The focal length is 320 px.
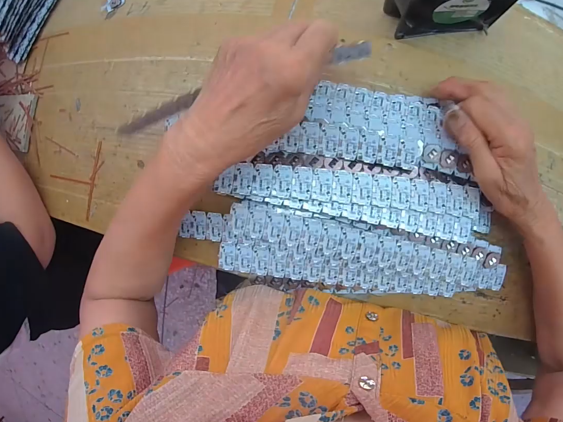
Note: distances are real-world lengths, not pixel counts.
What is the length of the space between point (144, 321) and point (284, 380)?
18.4 cm

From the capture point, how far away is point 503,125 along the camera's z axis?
0.654 feet

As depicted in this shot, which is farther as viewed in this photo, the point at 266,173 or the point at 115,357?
the point at 266,173

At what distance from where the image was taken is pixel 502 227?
0.28m

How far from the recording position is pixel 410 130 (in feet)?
0.91

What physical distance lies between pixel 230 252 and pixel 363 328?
0.15 meters

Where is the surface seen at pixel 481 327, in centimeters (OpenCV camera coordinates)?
(23.4, 13.2, 30.2)

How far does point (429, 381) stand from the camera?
0.656 feet

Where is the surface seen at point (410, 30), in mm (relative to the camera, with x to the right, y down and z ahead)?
(125, -186, 267)

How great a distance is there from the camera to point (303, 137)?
0.29 meters

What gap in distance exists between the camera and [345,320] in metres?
0.28

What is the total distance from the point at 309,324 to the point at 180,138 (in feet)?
0.59

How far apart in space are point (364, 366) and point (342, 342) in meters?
0.04

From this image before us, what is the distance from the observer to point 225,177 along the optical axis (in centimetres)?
29.3

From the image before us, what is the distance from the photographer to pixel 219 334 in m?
0.25

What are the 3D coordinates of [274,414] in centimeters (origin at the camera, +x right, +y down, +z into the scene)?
(-0.7, 13.5, 18.2)

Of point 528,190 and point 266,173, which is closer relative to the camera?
point 528,190

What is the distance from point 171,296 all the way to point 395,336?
44.02 inches

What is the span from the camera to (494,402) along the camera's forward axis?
18.0 centimetres

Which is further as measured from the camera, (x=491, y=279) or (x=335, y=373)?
(x=491, y=279)

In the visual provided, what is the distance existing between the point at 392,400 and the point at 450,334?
0.12m
